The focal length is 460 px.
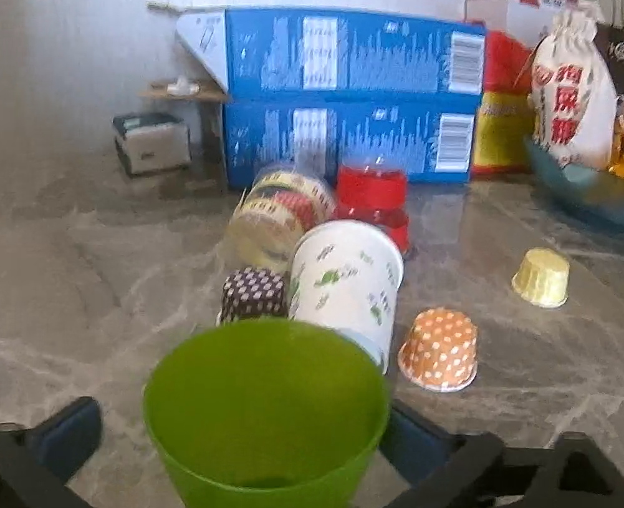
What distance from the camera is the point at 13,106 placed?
618 millimetres

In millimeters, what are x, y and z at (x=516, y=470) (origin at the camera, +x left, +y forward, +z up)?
(-43, 80, -42)

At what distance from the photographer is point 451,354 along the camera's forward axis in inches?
9.70

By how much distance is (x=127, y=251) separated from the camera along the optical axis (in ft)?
1.289

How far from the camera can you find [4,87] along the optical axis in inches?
23.62

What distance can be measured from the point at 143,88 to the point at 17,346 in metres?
0.531

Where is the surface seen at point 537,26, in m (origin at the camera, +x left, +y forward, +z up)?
(-0.397, 0.662, 0.390)

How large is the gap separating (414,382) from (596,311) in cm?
19.1

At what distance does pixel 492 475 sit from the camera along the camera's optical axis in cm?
7.9

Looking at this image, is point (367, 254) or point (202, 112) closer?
point (367, 254)

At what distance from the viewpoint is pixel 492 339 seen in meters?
0.296

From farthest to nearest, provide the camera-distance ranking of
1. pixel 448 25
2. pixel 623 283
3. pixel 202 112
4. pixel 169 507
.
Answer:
pixel 202 112 > pixel 448 25 > pixel 623 283 > pixel 169 507

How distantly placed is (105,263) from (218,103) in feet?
0.722

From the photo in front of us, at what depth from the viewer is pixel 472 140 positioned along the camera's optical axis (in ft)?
1.846

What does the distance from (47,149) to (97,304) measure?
49.5cm

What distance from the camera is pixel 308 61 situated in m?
0.472

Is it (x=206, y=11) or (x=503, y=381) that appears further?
(x=206, y=11)

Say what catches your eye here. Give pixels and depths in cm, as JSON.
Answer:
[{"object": "blue bowl", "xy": [608, 197], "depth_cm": 42.7}, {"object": "grey marble table", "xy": [58, 301], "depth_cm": 31.8}, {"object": "white printed paper cup", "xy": [348, 286], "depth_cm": 23.9}, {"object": "green plastic cup", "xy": [266, 420], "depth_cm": 15.7}]
